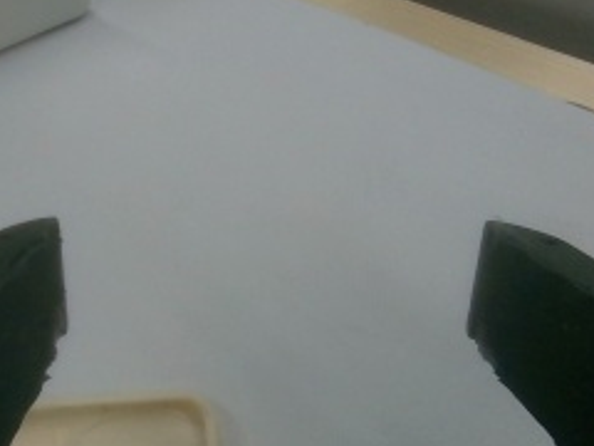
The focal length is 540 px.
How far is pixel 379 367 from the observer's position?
222 millimetres

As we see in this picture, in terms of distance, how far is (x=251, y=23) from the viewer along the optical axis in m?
0.396

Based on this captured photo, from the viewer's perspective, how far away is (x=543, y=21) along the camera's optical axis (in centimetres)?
189.4

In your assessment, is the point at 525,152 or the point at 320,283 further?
the point at 525,152

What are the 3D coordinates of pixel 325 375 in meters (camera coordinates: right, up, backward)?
(0.010, -0.060, -0.218)

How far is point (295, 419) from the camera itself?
0.670 feet

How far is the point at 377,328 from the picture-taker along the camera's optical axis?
23.4 centimetres

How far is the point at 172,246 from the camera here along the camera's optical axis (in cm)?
25.2

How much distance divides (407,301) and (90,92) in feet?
0.747

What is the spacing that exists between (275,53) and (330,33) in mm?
49

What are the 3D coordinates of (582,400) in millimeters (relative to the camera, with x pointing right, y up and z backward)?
(38, -24, -80)

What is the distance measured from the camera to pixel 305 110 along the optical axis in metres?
0.331

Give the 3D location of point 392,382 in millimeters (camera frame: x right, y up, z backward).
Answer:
(36, -62, -219)

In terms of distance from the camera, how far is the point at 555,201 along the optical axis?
293 millimetres

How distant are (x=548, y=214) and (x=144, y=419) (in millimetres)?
215

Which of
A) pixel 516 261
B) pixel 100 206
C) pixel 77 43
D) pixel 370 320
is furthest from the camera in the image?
pixel 77 43

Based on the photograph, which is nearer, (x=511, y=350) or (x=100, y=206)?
(x=511, y=350)

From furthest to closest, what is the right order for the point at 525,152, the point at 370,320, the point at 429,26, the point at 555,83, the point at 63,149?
the point at 429,26
the point at 555,83
the point at 525,152
the point at 63,149
the point at 370,320

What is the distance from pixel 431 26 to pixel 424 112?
0.152 metres

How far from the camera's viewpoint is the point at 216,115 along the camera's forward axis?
321 mm

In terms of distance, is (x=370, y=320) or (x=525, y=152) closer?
(x=370, y=320)

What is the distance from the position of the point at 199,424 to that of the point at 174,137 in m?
0.167

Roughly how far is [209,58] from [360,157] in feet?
0.436
